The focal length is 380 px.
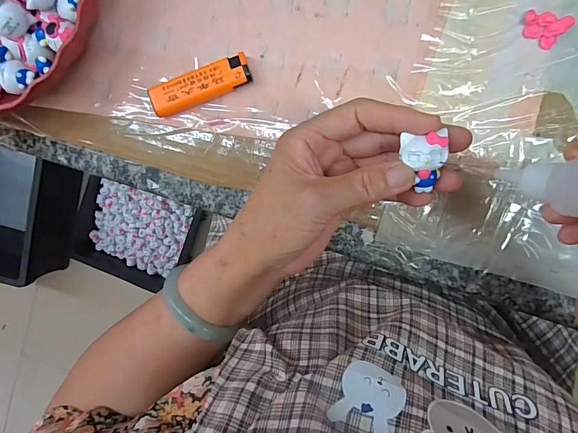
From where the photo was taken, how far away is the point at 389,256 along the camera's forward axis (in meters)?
0.306

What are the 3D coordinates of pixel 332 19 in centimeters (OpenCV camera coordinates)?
(3.3, -15.0, 28.8)

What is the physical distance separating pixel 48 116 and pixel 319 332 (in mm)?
283

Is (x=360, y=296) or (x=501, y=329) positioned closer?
(x=360, y=296)

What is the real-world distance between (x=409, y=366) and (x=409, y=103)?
185 mm

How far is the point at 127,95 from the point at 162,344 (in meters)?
0.203

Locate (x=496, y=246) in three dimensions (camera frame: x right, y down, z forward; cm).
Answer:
(15.8, 2.3, 29.0)

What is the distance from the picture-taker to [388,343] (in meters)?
0.217

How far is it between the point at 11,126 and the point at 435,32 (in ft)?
1.168

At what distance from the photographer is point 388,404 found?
0.189m

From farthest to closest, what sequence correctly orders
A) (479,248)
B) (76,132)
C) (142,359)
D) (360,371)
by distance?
1. (76,132)
2. (479,248)
3. (142,359)
4. (360,371)

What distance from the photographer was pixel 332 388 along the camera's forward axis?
0.647 feet

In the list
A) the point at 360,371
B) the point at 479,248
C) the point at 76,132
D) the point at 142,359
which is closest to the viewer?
the point at 360,371

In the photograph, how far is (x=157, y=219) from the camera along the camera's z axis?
3.391 feet

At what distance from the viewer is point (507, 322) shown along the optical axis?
0.355 metres

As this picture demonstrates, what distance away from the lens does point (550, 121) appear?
0.278 meters

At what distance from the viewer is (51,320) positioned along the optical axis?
47.49 inches

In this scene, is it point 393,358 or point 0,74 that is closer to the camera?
point 393,358

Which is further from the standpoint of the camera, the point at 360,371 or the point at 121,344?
the point at 121,344

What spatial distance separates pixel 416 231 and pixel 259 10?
210mm

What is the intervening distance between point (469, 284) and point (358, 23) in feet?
0.725

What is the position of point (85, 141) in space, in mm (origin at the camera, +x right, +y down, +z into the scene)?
(-174, -64, 324)

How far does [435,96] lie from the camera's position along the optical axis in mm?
284
